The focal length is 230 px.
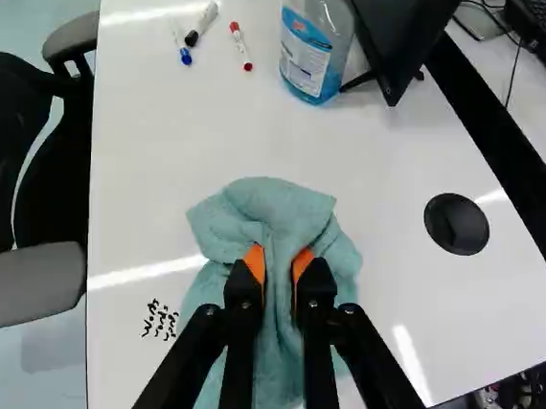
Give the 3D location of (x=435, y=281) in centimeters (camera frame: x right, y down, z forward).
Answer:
(20.9, 9.9, 28.6)

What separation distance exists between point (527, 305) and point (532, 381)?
844mm

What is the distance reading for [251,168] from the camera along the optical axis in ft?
1.15

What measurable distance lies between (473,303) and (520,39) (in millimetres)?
543

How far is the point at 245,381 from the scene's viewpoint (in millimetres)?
88

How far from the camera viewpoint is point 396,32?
0.984 feet

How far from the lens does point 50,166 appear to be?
0.62m

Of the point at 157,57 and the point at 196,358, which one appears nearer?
the point at 196,358

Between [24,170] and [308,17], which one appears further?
[24,170]

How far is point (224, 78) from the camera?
0.42m

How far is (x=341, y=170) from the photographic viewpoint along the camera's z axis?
1.138 feet

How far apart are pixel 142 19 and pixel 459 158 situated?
0.65 m

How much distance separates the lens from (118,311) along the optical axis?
0.28 meters

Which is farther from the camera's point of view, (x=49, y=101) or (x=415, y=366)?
(x=49, y=101)

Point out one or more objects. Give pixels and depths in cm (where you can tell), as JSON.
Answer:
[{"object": "towel", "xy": [273, 208]}, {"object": "red marker", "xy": [241, 46], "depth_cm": 43.1}, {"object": "blue-tipped marker", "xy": [185, 56], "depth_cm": 42.0}, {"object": "round black cable cap", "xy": [455, 223]}]

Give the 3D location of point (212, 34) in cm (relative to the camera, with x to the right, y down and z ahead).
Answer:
(-12.0, -33.7, 46.3)

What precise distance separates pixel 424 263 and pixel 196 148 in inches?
14.44

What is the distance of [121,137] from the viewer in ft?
1.23
